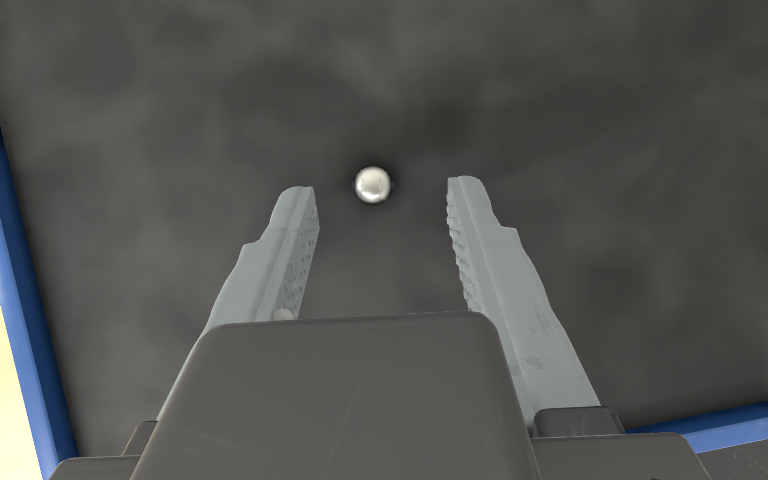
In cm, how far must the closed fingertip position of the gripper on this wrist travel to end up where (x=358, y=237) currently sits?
2.7

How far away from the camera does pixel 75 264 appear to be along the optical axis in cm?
19.5

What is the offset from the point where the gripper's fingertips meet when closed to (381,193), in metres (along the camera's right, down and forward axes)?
(0.000, -0.005, 0.014)

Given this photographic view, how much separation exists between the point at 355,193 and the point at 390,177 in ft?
0.048

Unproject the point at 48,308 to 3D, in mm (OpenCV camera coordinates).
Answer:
(-135, 28, 196)

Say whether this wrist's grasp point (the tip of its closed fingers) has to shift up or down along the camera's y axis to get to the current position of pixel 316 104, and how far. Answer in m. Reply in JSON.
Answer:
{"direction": "up", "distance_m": 0.040}

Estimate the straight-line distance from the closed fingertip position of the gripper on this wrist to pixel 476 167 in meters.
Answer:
0.045

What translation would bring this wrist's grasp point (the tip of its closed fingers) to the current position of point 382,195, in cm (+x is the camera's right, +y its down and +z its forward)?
(0.0, -0.4, 1.5)

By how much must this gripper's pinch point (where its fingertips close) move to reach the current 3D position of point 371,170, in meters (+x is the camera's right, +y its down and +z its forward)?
(-0.004, -0.014, 0.014)

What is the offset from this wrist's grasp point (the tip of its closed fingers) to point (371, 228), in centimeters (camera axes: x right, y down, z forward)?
(-0.4, 0.8, 2.3)

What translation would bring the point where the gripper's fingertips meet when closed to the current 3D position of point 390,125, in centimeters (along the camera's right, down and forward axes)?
(0.3, -3.2, 2.2)

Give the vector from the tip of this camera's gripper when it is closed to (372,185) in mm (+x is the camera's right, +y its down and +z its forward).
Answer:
(-4, -8, 14)

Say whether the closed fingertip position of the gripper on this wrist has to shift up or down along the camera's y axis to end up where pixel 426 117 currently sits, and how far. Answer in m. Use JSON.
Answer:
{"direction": "up", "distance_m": 0.035}

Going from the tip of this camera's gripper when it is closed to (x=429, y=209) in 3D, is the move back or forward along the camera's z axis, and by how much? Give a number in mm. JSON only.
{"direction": "forward", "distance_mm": 22}

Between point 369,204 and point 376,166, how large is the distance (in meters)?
0.015

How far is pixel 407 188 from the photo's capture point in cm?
19.0

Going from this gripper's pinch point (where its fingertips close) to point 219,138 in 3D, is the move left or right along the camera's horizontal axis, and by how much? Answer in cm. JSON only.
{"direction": "left", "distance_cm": 6.4}

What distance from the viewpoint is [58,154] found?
7.64 inches

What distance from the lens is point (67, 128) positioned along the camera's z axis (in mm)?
194

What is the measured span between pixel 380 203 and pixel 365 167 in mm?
15
